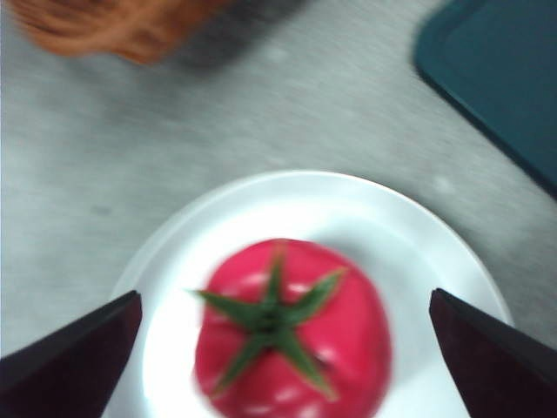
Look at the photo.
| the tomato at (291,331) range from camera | 13.0 centimeters. |
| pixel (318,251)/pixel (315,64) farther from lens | Pixel (315,64). |
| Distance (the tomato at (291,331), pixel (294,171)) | 8.8 centimeters. |
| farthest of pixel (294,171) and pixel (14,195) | Pixel (14,195). |
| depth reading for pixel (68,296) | 21.4 centimeters. |
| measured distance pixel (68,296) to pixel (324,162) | 15.7 centimeters. |
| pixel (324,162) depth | 21.4 centimeters. |
